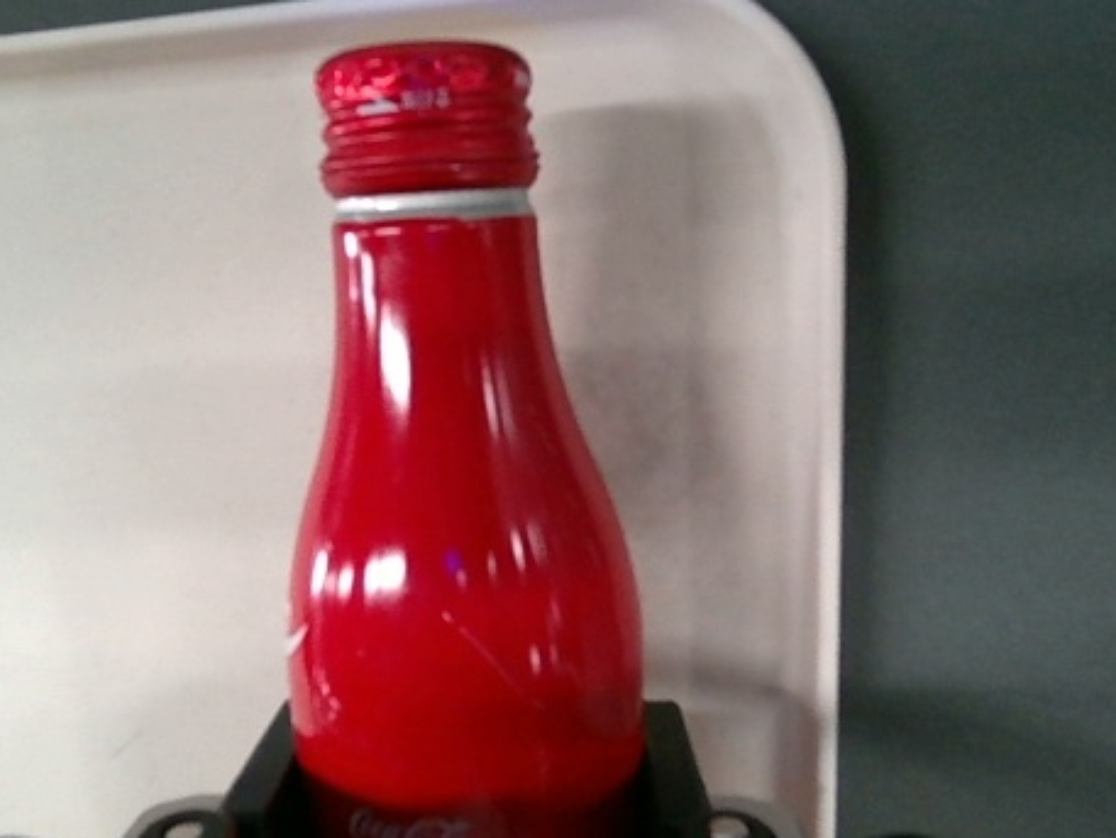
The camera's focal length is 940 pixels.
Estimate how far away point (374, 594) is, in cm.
10.6
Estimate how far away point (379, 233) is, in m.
0.11
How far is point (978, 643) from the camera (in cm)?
15.4
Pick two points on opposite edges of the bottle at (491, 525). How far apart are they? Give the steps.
Actual span: about 3.9 cm
Endpoints: (301, 525), (619, 525)
Span in pixels = 619 - 301 = 318 px
